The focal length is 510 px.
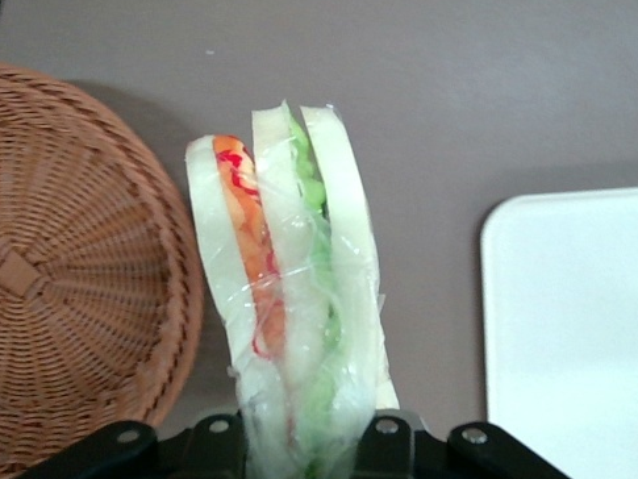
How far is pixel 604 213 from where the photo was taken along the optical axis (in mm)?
364

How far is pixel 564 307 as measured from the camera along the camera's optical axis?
377mm

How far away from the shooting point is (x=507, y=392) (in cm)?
38.9

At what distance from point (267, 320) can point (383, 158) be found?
258 mm

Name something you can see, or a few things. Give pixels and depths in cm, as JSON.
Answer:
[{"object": "sandwich", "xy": [288, 280], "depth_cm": 13.6}]

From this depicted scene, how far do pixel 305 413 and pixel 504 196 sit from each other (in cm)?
29.3

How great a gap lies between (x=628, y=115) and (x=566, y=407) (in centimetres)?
22.7

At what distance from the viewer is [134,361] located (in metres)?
0.393

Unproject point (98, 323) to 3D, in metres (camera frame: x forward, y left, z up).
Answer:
(0.392, 0.163, -0.061)

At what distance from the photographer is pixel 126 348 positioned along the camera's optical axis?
15.47 inches

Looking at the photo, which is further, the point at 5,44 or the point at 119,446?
the point at 5,44

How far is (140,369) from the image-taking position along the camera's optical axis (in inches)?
15.36

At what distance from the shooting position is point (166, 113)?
37.9 cm

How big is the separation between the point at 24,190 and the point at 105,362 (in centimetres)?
13.9

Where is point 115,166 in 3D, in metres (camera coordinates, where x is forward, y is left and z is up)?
(0.373, 0.145, 0.052)

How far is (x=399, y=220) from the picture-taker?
379 millimetres

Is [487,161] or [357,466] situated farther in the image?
[487,161]

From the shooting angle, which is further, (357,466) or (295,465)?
(295,465)
